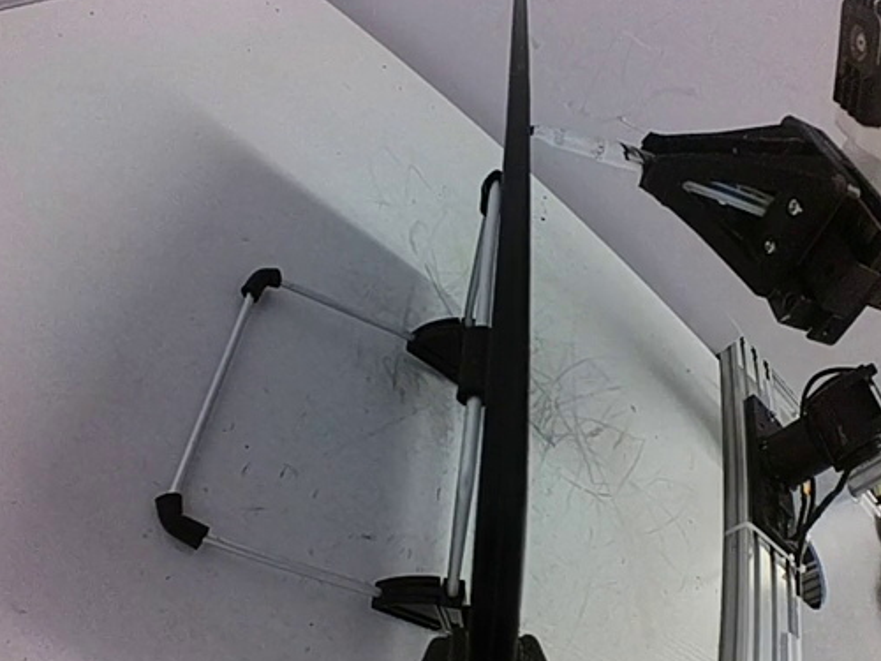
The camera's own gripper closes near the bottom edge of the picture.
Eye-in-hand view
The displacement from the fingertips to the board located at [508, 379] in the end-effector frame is 2 mm right, 47 mm up and 12 mm forward.
